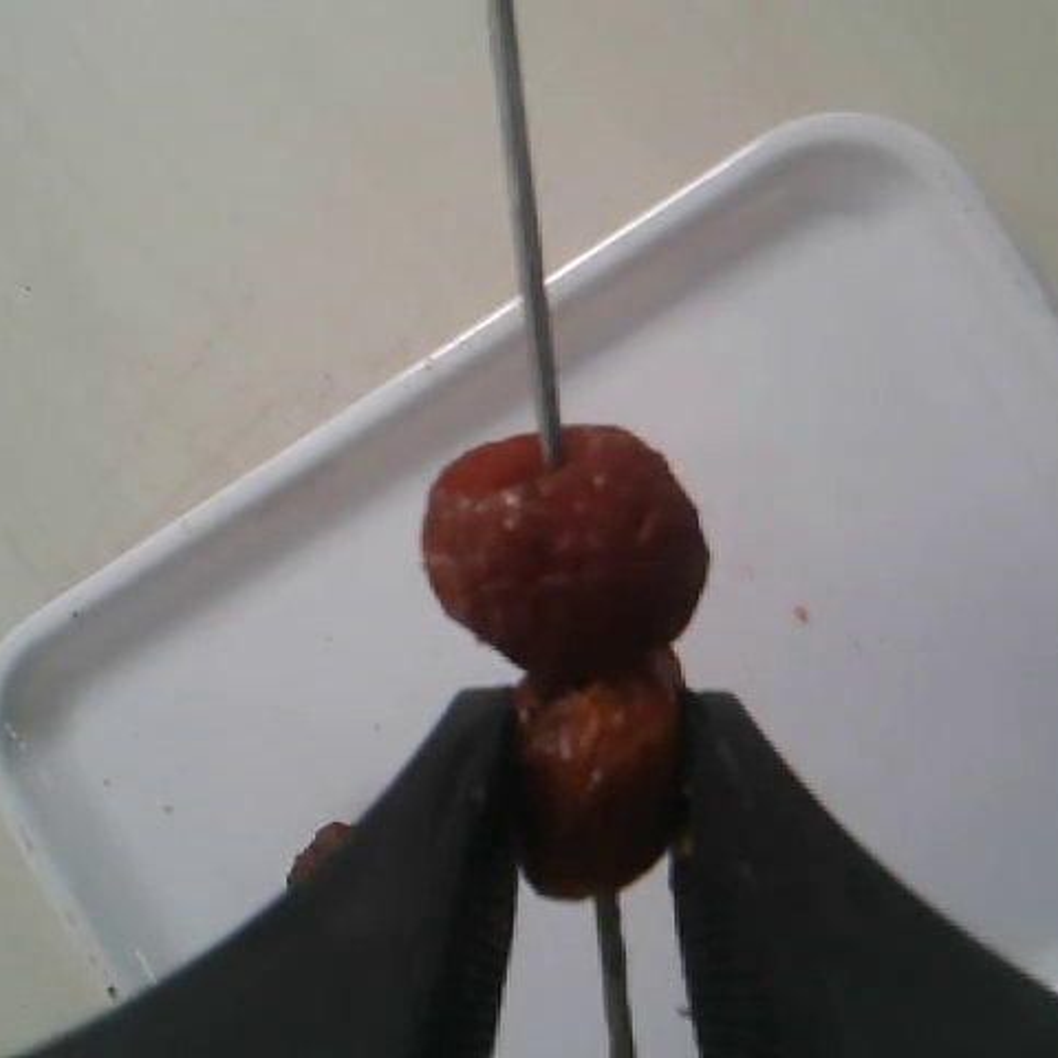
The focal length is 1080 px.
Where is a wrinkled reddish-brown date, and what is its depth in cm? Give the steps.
Pixel: (576, 563)
Edge pixels: (444, 606), (683, 494)
Size in pixels = sqrt((683 - 444)^2 + (606 - 494)^2) = 264 px
Actual size ≈ 2.6 cm
Distance = focal length * actual size / size in pixels = 1080 * 2.6 / 264 = 10.6 cm
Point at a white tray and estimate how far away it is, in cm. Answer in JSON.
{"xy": [1030, 688], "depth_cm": 22.8}
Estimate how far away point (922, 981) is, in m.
0.067
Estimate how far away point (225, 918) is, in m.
0.260
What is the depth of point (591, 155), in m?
0.241
